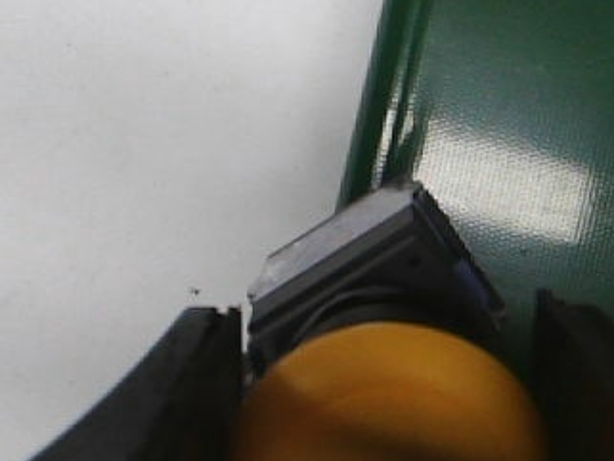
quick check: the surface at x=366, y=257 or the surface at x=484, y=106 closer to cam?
Of the surface at x=366, y=257 and the surface at x=484, y=106, nearest the camera position is the surface at x=366, y=257.
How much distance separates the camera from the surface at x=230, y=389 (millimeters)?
The depth at the surface at x=230, y=389 is 119 millimeters.
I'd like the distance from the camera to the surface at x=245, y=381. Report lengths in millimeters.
Seen from the camera, the surface at x=245, y=381 lies at a depth of 143 millimeters.
